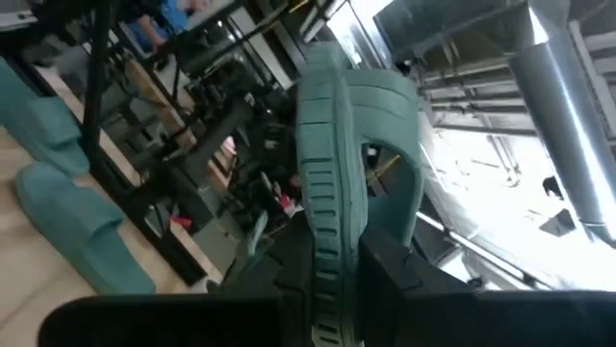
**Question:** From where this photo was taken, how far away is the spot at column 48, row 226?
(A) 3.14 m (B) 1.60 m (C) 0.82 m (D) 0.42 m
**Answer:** (D) 0.42 m

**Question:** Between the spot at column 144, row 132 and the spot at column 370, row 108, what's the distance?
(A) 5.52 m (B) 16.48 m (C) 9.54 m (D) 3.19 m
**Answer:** (D) 3.19 m

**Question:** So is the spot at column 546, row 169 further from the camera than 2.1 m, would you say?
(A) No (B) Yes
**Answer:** (B) Yes

